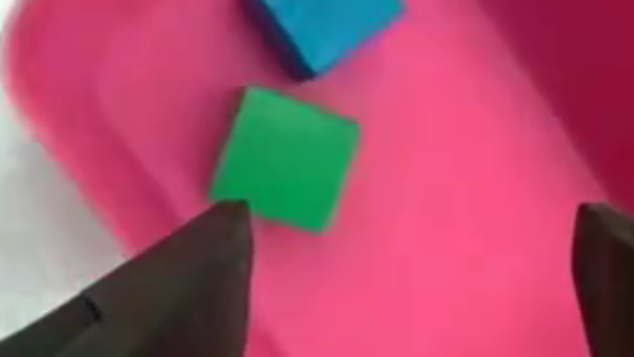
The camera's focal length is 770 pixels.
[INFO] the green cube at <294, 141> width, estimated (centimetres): 3.1
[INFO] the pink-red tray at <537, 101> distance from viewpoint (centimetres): 23.9
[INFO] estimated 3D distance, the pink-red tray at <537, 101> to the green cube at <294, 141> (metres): 0.087
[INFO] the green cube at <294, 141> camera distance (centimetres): 19.2
